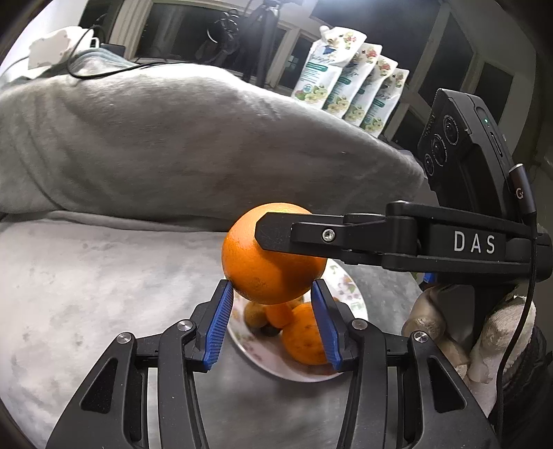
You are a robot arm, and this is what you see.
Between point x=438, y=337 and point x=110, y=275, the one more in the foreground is point x=438, y=337.
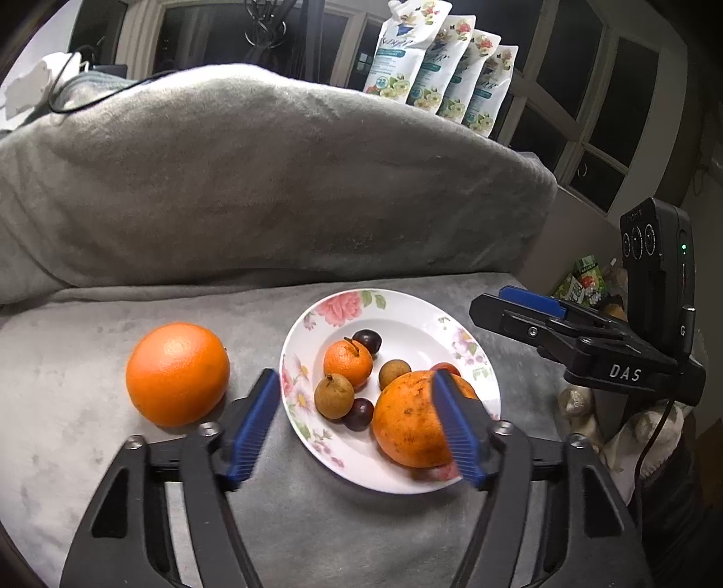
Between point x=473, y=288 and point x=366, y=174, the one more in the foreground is point x=366, y=174.
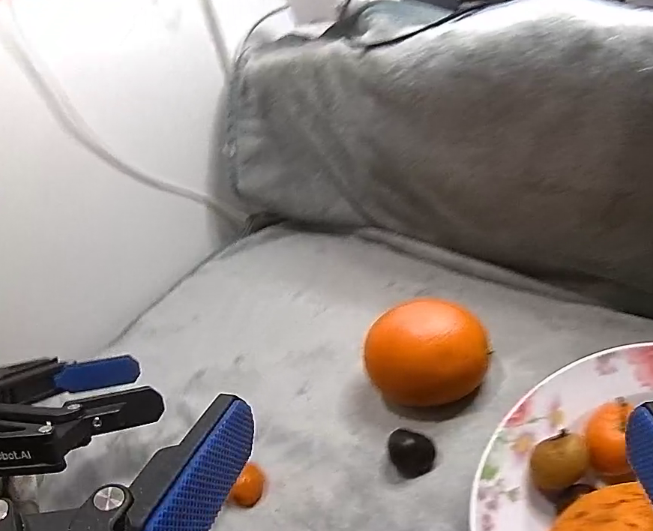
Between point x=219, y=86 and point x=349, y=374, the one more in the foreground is point x=349, y=374.
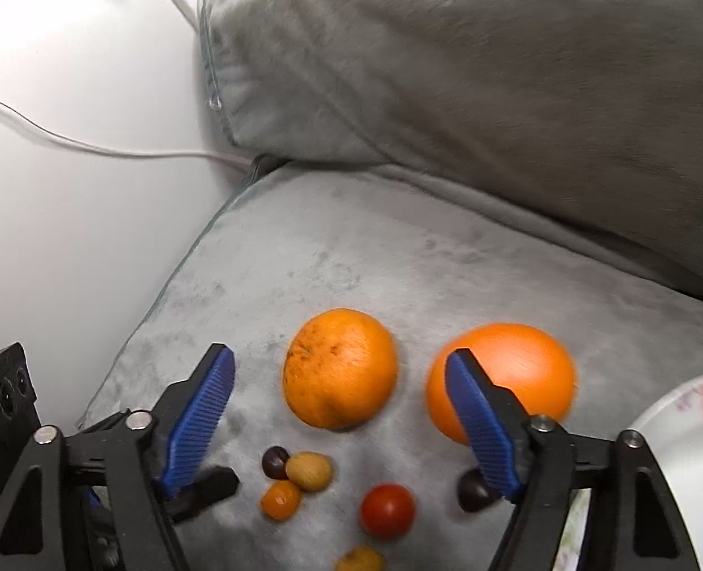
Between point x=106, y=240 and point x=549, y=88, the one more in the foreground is point x=549, y=88.
